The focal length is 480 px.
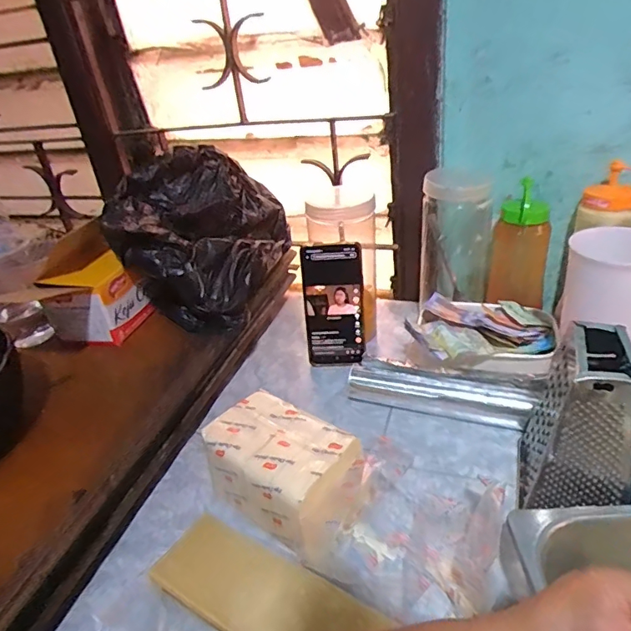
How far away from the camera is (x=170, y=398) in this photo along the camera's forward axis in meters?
0.525

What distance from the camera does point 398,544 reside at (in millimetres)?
420

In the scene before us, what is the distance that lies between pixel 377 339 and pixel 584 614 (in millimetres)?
511

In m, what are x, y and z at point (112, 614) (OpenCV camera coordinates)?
(-0.166, 0.244, 0.394)

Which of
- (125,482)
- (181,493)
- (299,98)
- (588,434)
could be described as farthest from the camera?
(299,98)

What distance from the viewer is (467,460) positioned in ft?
1.651

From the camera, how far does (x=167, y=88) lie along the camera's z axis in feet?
2.683

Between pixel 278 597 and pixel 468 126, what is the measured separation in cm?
57.5

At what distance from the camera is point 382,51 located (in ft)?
2.302

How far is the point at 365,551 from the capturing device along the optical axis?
42.4 centimetres

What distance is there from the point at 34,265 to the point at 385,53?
0.635 meters

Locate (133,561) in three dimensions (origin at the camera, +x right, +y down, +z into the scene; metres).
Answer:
(-0.165, 0.223, 0.439)

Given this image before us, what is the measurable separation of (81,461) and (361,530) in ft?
0.869

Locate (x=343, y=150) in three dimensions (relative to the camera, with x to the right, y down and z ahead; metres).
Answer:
(0.044, -0.260, 0.761)

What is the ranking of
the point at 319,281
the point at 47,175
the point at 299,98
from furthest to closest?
the point at 47,175 → the point at 299,98 → the point at 319,281

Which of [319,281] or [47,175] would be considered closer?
[319,281]

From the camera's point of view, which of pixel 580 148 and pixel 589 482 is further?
pixel 580 148

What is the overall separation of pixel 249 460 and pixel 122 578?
15.2 centimetres

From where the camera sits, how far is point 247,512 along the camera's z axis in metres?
0.456

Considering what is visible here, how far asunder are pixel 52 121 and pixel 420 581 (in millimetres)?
1099

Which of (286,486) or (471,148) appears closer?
(286,486)

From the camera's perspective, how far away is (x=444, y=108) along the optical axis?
2.070 feet

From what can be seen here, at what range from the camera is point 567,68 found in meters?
0.559
